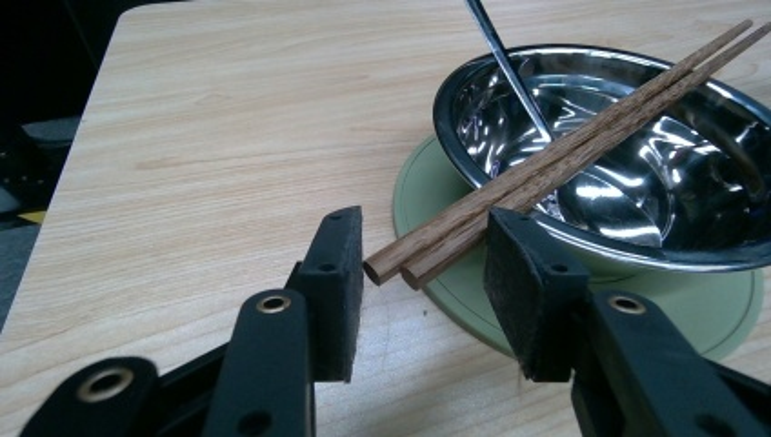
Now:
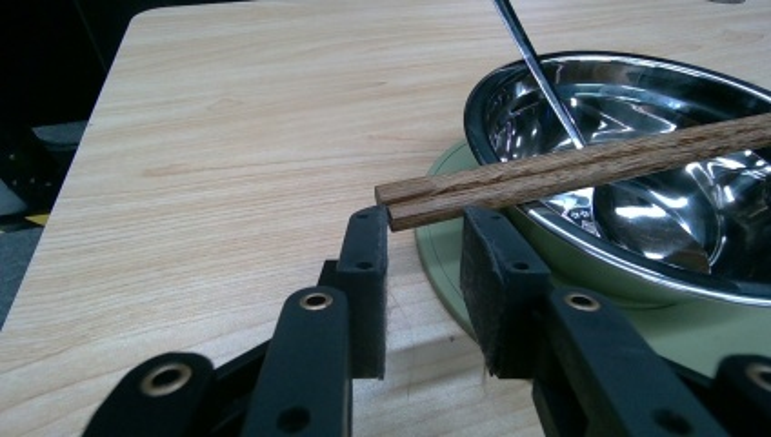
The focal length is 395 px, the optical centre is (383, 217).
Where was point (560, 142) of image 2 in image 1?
[526, 131]
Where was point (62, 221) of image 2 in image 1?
[61, 212]
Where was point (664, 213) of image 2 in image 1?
[621, 194]
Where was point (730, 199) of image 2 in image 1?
[677, 179]
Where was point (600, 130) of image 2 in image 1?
[562, 119]
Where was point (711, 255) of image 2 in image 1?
[663, 231]
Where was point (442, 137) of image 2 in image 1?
[421, 127]
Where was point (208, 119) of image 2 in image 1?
[197, 114]
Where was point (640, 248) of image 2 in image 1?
[599, 227]
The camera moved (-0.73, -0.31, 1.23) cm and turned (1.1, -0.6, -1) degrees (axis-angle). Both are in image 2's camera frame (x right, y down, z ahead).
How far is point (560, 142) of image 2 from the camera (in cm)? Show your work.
Match in image 1: (526, 131)
Lens distortion: small
Corrected for the turn = (526, 131) rotated by (-1.1, 0.6, 1) degrees = (532, 141)
Disparity in x = 532 - 560 = -28 px
Pixels from centre = 532 - 383 = 149 px
Depth = (focal length * move right - pixels from centre * move ahead) / disparity = (395 * (-0.73) - 149 * 1.23) / (-28) = (-288.35 - 183.27) / (-28) = -471.62 / (-28) = 16.8 cm
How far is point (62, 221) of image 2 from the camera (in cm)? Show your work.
Match in image 1: (61, 212)
Lens distortion: small
Corrected for the turn = (61, 212) rotated by (-1.1, 0.6, 1) degrees = (68, 214)
Disparity in y = 214 - 221 = -7 px, too small to triangulate
Depth: about 17.4 cm
